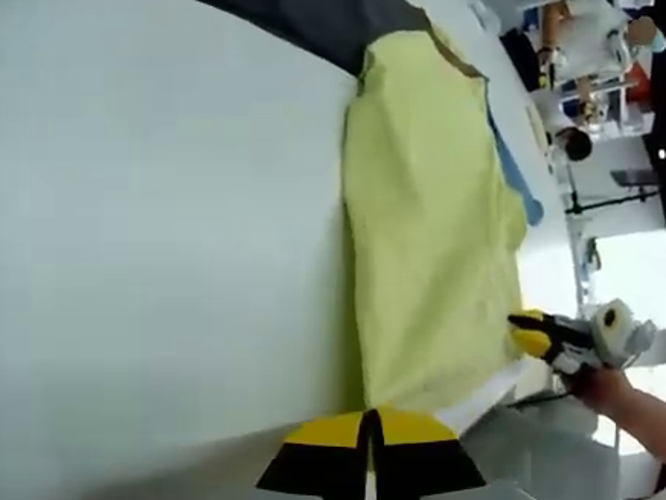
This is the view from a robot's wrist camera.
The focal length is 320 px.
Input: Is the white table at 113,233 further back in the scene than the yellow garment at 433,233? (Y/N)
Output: N
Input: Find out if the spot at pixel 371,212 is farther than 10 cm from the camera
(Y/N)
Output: Y
